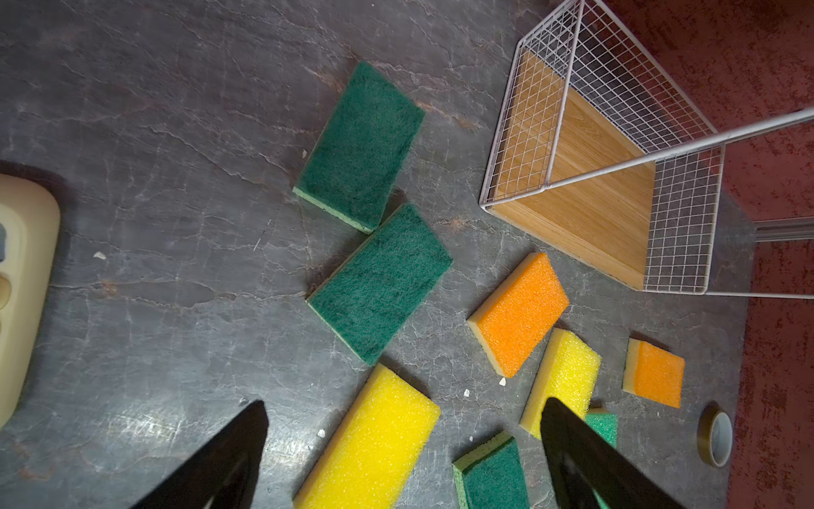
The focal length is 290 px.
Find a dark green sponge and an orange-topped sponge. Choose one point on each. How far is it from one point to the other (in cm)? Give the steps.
Dark green sponge: pixel (490, 481), depth ≈ 27.5 cm
Orange-topped sponge: pixel (521, 310), depth ≈ 30.0 cm
Offset across the image ≈ 15.4 cm
Depth offset = 30.0 − 27.5 = 2.5 cm
Straight-line distance = √(offset across the image² + depth offset²) = √(15.4² + 2.5²) = 15.6 cm
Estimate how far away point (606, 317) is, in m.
0.40
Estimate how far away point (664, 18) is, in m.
0.39
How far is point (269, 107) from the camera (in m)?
0.22
